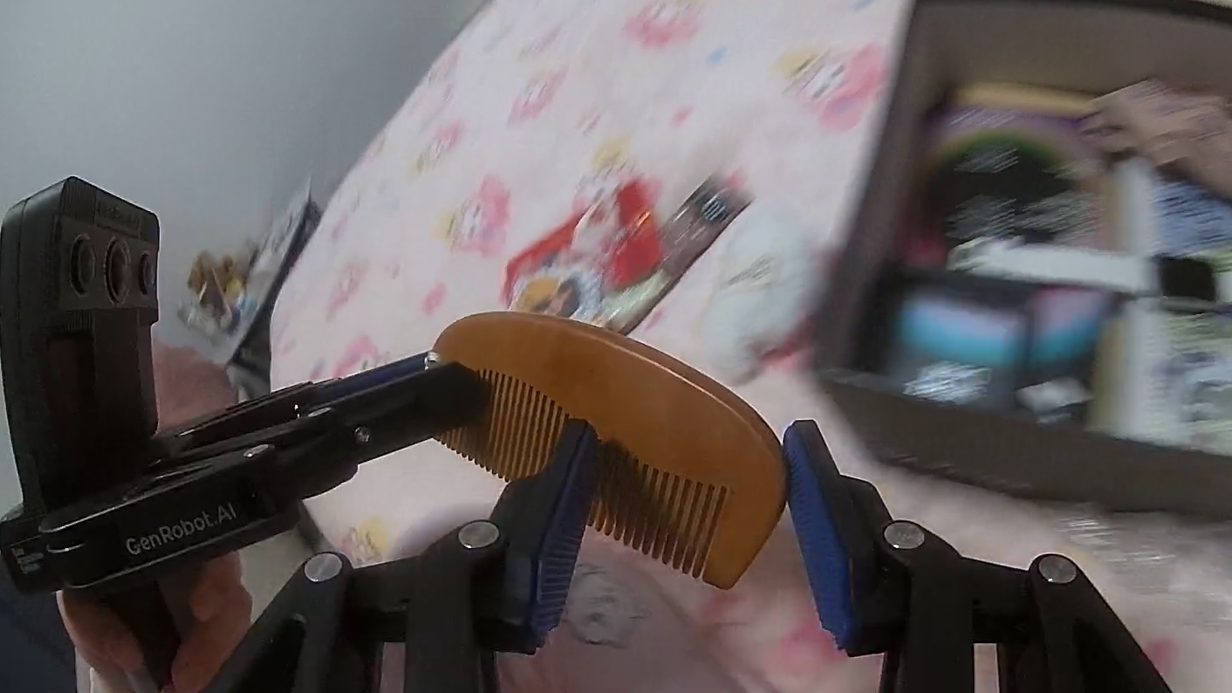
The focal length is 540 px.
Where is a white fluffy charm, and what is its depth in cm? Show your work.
Location: (769, 257)
Edge pixels: (743, 381), (780, 209)
Apparent span = sqrt((780 - 743)**2 + (381 - 209)**2) = 176 px
Actual span ~ 10.0 cm
Distance from the camera = focal length * actual span / apparent span = 540 * 10.0 / 176 = 30.7 cm
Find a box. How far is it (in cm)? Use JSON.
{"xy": [1084, 39], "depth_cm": 21.3}
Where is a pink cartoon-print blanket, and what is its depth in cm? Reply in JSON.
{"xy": [715, 20], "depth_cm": 47.3}
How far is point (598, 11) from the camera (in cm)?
55.2
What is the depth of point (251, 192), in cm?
146.5
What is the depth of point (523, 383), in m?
0.136
